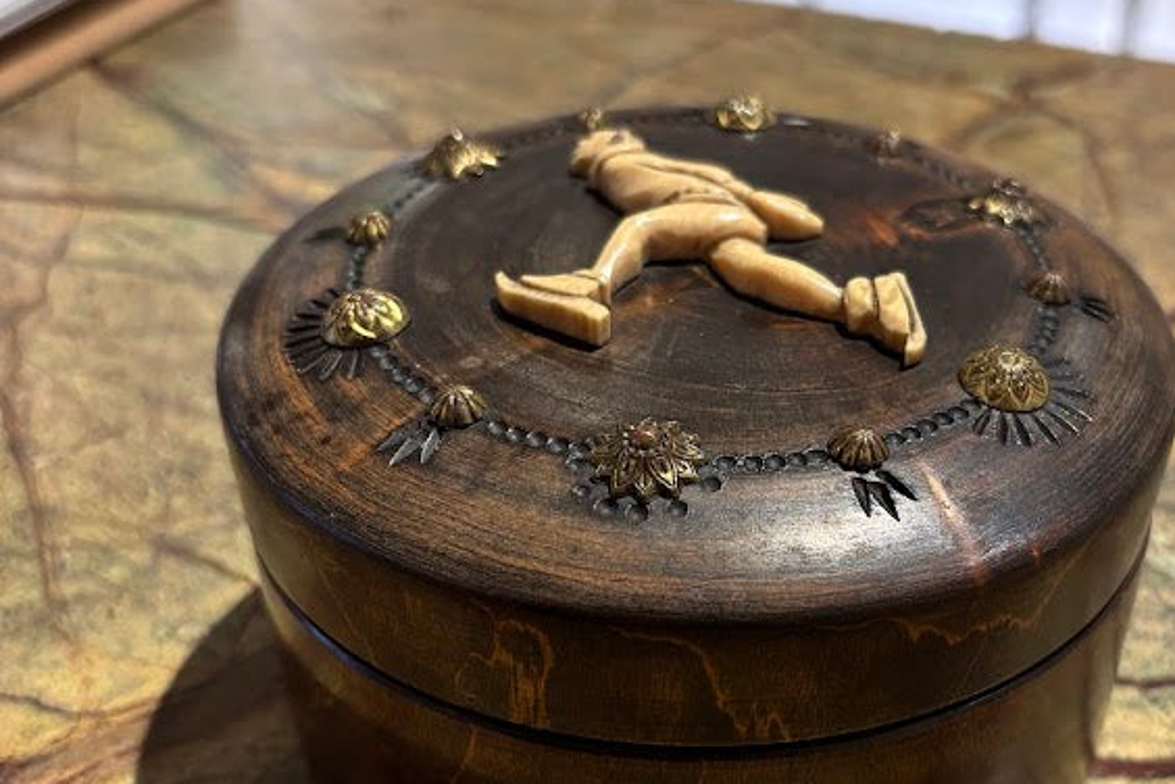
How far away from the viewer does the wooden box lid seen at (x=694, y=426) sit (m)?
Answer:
0.312 metres.
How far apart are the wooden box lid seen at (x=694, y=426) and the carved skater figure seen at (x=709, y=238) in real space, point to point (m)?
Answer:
0.039 metres.
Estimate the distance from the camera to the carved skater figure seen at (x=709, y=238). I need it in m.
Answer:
0.340 metres.
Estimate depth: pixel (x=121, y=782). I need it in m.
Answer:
0.380 metres.
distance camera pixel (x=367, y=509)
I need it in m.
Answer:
0.306 metres.
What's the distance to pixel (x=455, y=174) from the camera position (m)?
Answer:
0.367 metres.
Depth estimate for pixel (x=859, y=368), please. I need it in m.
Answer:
0.322 metres.
